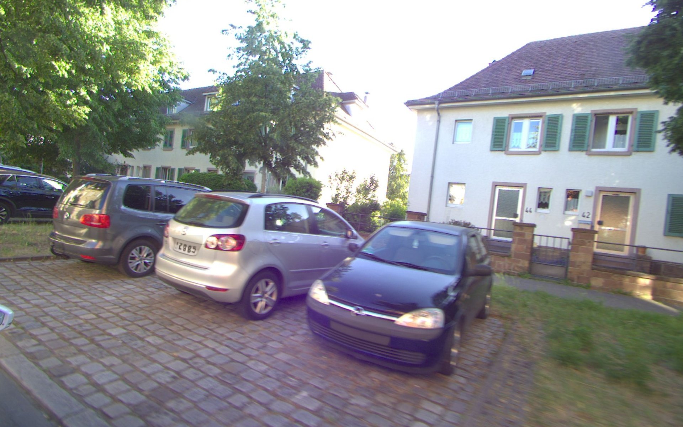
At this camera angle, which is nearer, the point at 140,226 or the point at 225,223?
the point at 225,223

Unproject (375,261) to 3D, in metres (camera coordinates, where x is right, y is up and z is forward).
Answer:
(0.40, -0.45, 4.31)

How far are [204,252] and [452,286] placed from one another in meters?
2.84

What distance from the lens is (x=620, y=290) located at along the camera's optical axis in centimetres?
903

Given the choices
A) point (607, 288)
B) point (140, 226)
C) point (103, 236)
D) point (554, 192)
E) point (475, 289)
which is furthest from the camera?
point (554, 192)

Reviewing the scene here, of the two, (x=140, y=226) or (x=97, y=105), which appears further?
(x=97, y=105)

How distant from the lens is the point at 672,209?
11596 mm

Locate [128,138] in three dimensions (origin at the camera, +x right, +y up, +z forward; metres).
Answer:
(-10.68, 4.03, 17.48)

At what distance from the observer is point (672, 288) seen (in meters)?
8.58

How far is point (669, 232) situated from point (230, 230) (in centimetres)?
1421

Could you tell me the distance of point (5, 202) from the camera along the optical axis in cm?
1034

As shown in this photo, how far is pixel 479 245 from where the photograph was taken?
16.3 feet

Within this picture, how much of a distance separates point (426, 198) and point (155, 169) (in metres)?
21.9

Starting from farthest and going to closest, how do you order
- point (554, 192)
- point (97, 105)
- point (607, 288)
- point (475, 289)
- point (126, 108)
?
point (126, 108) → point (97, 105) → point (554, 192) → point (607, 288) → point (475, 289)

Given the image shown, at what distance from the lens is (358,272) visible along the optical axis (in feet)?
12.7

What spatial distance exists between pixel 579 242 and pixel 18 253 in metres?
12.8

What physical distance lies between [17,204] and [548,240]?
17803mm

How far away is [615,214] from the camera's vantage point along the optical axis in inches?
494

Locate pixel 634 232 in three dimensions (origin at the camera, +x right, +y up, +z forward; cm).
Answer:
(1004, -31, 1211)

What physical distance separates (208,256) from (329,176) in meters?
13.1

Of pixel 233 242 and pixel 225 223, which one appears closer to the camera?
pixel 233 242

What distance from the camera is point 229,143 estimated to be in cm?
1073

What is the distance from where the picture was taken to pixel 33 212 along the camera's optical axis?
10463 millimetres
